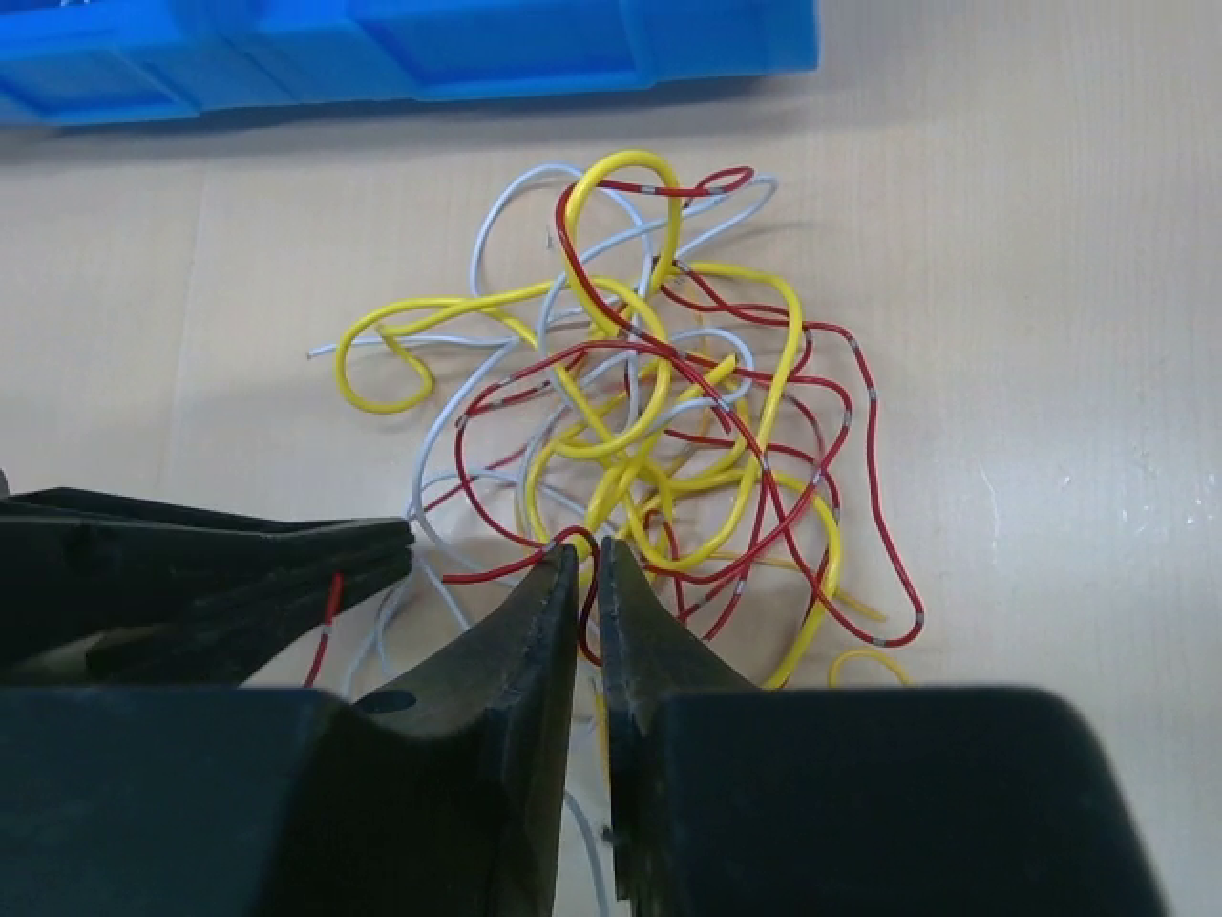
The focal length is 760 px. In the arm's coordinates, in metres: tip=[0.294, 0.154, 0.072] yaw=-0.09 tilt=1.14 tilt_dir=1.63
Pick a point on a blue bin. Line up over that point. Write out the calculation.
Blue bin: at (83, 62)
Spot straight below the gripper: (588, 561)
Offset right in the image ≈ -0.160 m
Offset up in the image ≈ 0.155 m
Image right, in the arm's axes = (cos(yaw), sin(yaw)) = (cos(-0.09), sin(-0.09)) = (0.996, -0.090)
Image up, in the arm's axes = (-sin(yaw), cos(yaw)) = (0.090, 0.996)
Move = offset right × image right + offset up × image up = -0.160 × (0.996, -0.090) + 0.155 × (0.090, 0.996) = (-0.145, 0.169) m
New position = tip + move = (0.294, 0.154) + (-0.145, 0.169) = (0.149, 0.323) m
Length of the move = √((-0.145)² + 0.169²) = 0.223 m
Already lined up (within 0.02 m)? 0.223 ≥ 0.02, so no
